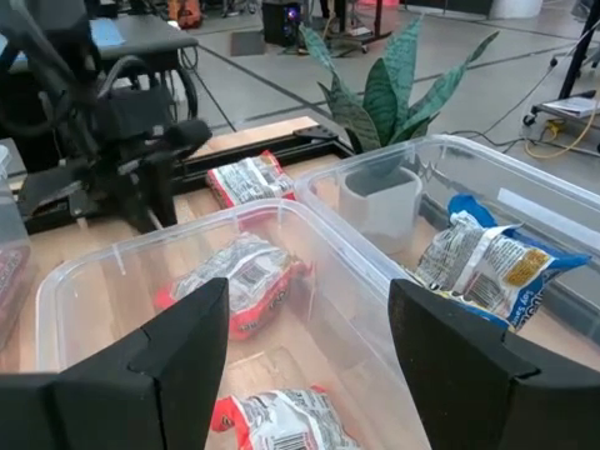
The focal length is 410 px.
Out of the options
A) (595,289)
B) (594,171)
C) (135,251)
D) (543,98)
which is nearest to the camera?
(135,251)

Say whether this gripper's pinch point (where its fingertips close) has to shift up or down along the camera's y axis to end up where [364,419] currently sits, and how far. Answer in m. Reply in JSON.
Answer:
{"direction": "down", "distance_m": 0.136}

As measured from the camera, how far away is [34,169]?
823mm

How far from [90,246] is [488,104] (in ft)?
10.633

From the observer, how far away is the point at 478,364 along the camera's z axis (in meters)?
0.070

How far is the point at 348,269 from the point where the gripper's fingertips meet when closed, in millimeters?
171

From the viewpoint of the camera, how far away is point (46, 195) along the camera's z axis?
11.91 inches

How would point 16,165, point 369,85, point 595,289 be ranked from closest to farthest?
point 595,289, point 369,85, point 16,165

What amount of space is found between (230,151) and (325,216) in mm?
423

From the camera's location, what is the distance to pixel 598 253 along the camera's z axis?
0.313m

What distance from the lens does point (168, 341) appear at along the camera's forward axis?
0.068 m

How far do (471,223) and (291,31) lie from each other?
4761 mm

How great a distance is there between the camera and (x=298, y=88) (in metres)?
3.519

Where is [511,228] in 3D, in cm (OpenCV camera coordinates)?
(17.3, 0.3, 34.4)

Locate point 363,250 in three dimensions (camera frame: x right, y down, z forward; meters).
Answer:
(0.040, 0.017, 0.267)

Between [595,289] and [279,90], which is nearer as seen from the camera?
[595,289]

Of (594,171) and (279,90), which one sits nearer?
(594,171)

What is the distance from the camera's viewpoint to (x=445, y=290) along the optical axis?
0.366m

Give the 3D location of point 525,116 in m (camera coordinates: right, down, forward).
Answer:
(1.496, -0.721, 2.788)

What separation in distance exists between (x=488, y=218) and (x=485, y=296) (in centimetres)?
6.8

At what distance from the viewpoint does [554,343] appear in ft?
1.212

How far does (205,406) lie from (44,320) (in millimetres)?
187

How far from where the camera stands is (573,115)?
2.515 metres

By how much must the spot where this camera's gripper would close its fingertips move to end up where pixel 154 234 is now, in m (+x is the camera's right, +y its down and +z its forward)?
(-0.109, -0.012, 0.179)

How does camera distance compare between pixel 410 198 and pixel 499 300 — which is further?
pixel 410 198

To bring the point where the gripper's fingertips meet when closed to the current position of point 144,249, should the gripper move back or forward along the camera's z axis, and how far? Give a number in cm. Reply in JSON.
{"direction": "forward", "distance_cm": 17.3}

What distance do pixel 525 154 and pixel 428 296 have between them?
2711 mm
